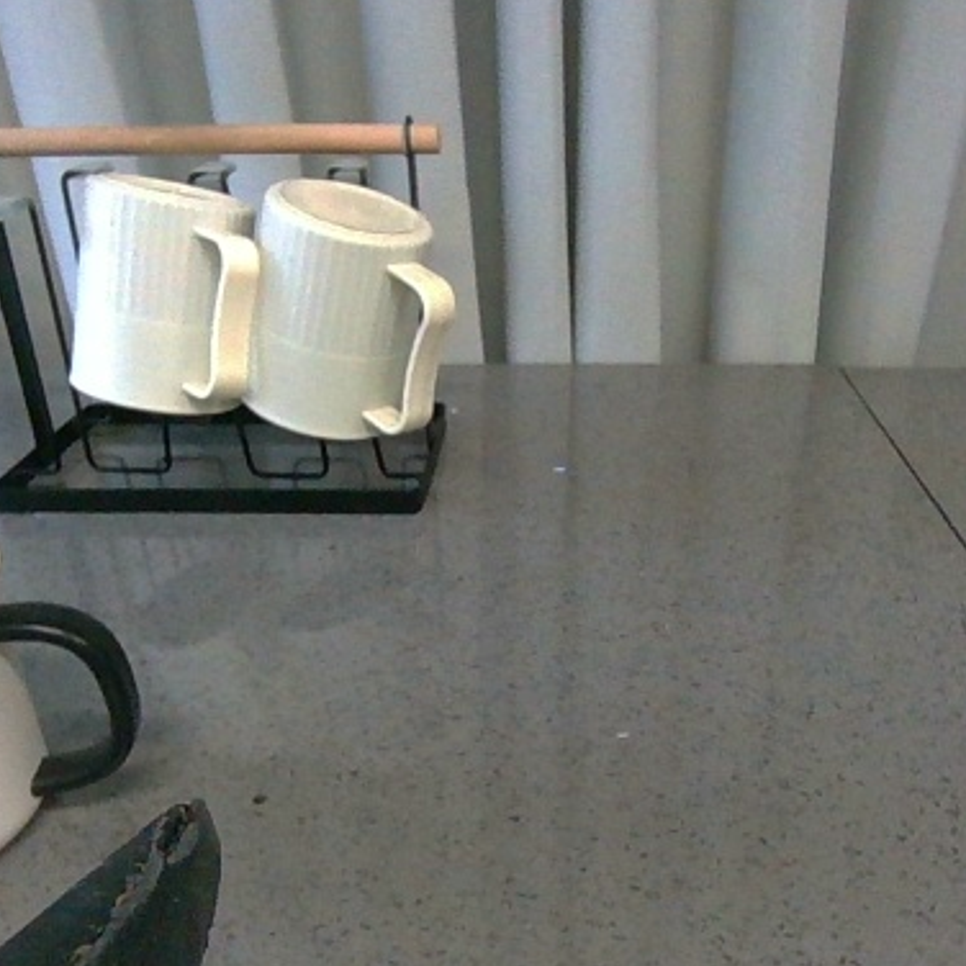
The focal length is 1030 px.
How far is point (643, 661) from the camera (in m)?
0.396
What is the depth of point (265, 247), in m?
0.432
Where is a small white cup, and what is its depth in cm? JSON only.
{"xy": [165, 271], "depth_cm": 44.1}
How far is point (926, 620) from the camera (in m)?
0.417
